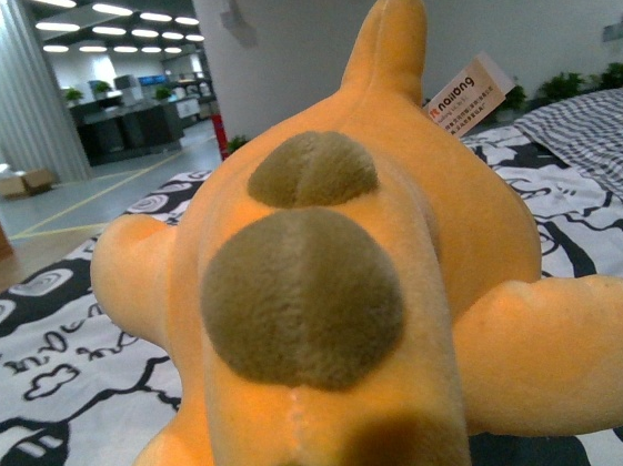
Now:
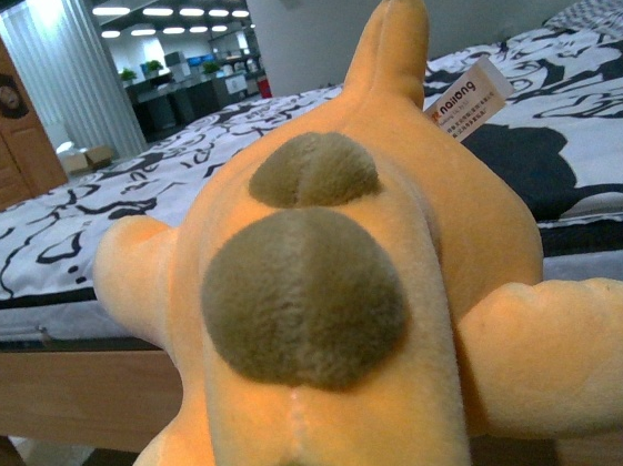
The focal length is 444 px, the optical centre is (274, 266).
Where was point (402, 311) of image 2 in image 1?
on the gripper
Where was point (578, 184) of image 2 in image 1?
out of view
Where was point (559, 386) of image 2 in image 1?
moved
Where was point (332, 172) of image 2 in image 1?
moved
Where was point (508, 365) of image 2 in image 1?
moved
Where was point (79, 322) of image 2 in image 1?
out of view
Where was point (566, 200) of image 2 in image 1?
out of view
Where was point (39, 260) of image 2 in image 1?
out of view
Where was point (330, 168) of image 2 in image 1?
moved
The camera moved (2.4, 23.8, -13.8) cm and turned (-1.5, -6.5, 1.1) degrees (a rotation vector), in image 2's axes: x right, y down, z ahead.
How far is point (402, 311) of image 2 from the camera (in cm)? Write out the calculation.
Match in image 1: it moves with the camera, so can't triangulate
Depth ≈ 5.9 cm
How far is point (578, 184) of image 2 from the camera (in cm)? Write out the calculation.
Match in image 1: out of view, so can't triangulate
Depth ≈ 29.9 cm
